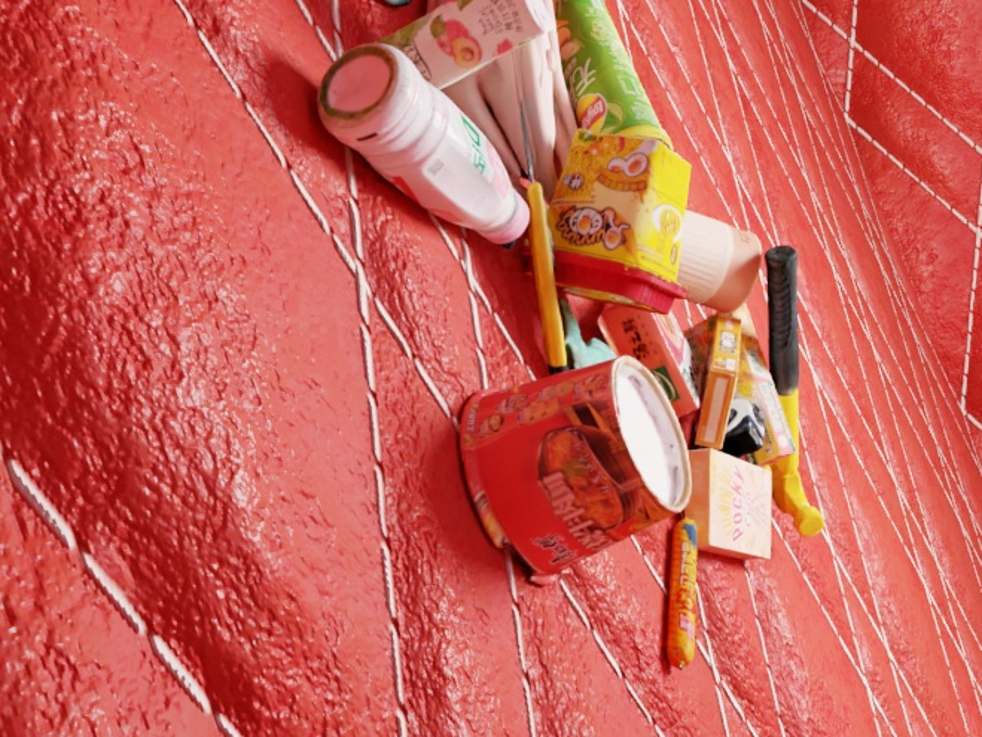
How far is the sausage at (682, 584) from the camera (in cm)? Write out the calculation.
Edges: (686, 517), (679, 669)
Actual span ~ 12.2 cm
Span in the image = sqrt((686 - 679)**2 + (669 - 517)**2) = 152 px
Focal length ~ 1370 px
Depth = focal length * actual span / span in the image = 1370 * 12.2 / 152 = 110.0 cm
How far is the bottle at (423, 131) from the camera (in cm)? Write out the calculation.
Edges: (335, 61), (517, 239)
Actual span ~ 17.2 cm
Span in the image = sqrt((517 - 335)**2 + (239 - 61)**2) = 255 px
Depth = focal length * actual span / span in the image = 1370 * 17.2 / 255 = 92.4 cm
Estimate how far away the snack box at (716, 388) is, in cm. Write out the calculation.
Edges: (731, 312), (709, 448)
Actual span ~ 12.6 cm
Span in the image = sqrt((731 - 709)**2 + (448 - 312)**2) = 138 px
Depth = focal length * actual span / span in the image = 1370 * 12.6 / 138 = 125.1 cm
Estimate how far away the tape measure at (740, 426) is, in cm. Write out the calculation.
Edges: (750, 402), (737, 457)
Actual span ~ 5.4 cm
Span in the image = sqrt((750 - 737)**2 + (457 - 402)**2) = 57 px
Depth = focal length * actual span / span in the image = 1370 * 5.4 / 57 = 129.8 cm
